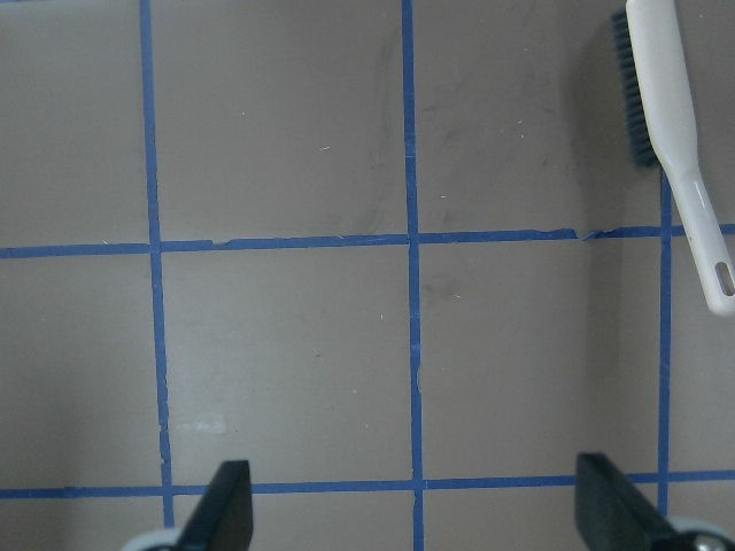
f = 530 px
- Give the end-effector-frame move to the handle @ (710, 253), all three parts. In centimeters, please. Count right and up and forward as positive.
= 25.4, 5.0, 26.8
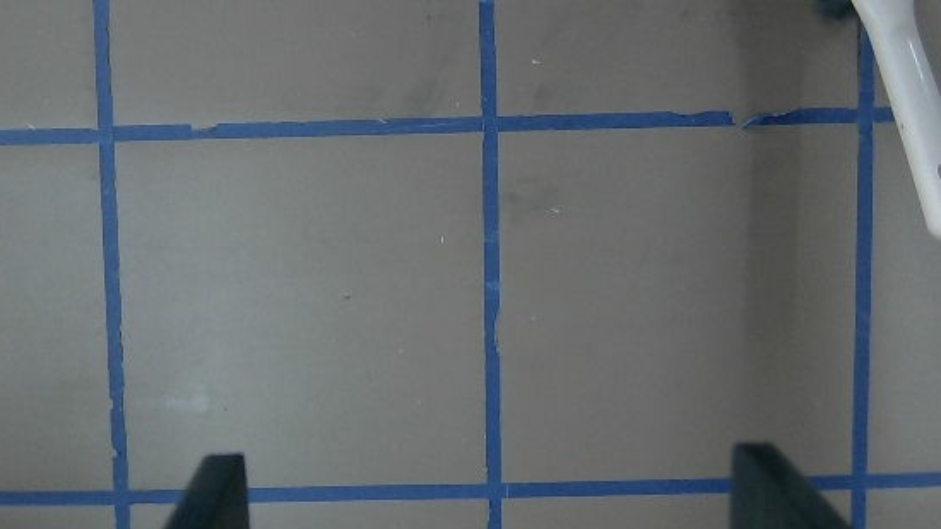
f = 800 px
- Give the end-effector-frame move to the handle @ (936, 161), all three parts. In centimeters, please. Count right and up and forward as positive.
= 25.6, 4.1, 26.6
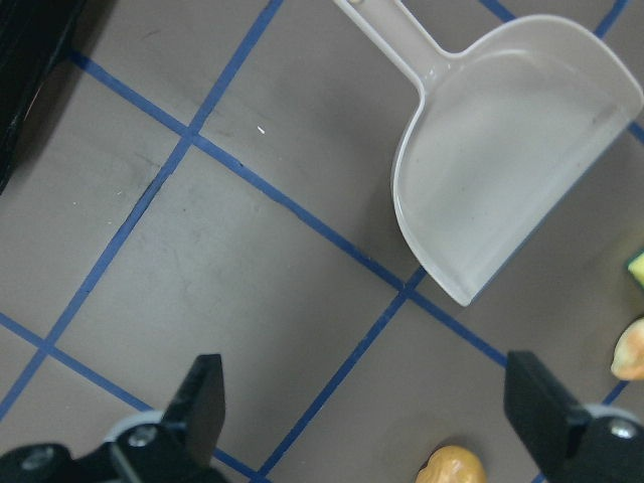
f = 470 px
- Give the end-effector-frame move to the handle @ (385, 20), all three parts. In centimeters, please. Positive means right and up and forward.
= 2.9, 17.1, 27.9
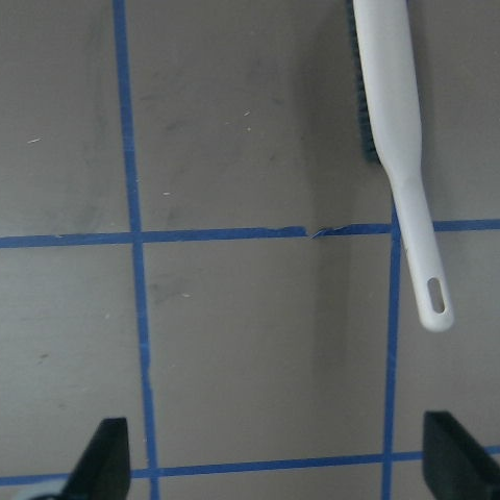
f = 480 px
- Give the end-effector-frame move to the handle @ (427, 275), all three parts. In centimeters, please. Positive means right and up and forward.
= 13.2, 1.8, 21.3
